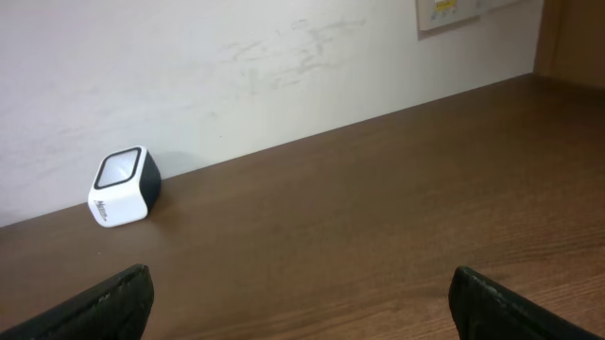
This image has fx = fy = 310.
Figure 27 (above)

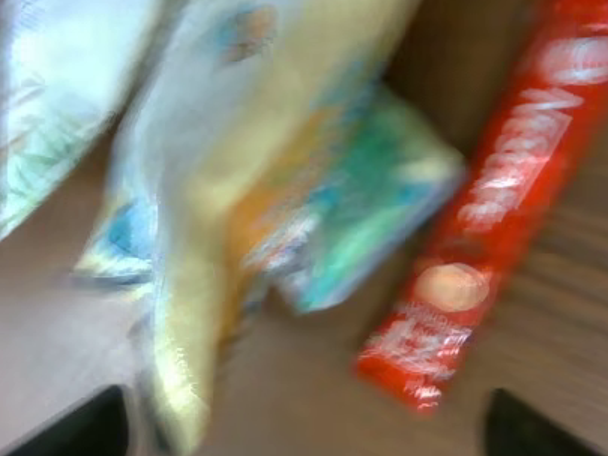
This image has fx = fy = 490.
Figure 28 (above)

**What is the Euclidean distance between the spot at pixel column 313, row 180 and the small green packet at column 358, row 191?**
1.6 centimeters

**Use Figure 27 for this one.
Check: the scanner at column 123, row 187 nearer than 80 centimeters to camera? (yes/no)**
Yes

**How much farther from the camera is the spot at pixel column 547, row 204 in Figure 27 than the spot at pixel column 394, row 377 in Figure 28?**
12.7 centimeters

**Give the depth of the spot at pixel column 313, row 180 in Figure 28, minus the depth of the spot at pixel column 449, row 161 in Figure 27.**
-27.0 centimeters

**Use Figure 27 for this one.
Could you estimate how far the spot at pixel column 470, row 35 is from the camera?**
58.4 centimeters

